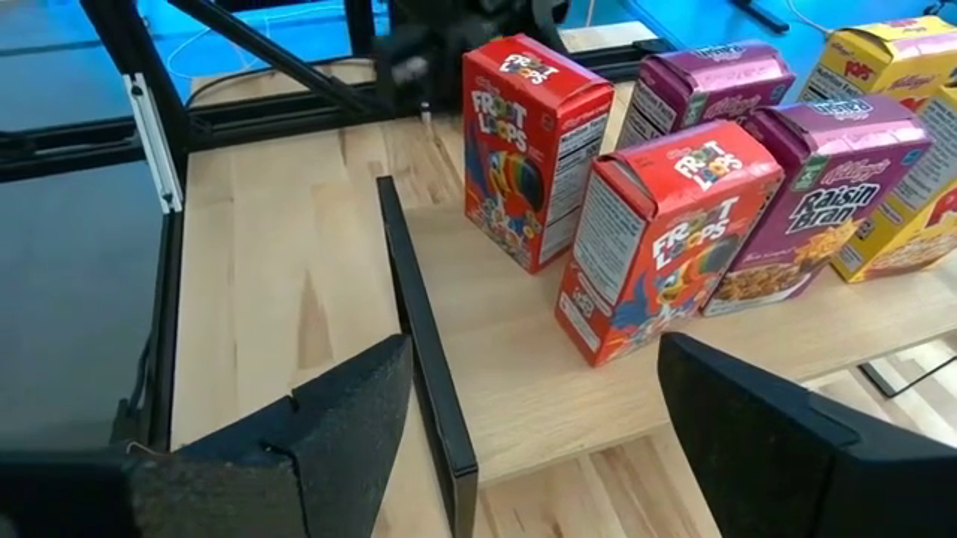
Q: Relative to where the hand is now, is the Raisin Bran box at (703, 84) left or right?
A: right
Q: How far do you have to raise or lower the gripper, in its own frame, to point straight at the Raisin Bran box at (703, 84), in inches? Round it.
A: 2 in up
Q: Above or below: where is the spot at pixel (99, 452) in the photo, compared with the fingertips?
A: below
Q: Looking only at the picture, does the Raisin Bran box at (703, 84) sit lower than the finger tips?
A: no
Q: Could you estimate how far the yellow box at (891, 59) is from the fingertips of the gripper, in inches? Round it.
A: 12 in
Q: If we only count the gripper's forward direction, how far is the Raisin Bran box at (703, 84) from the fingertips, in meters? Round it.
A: 0.17 m
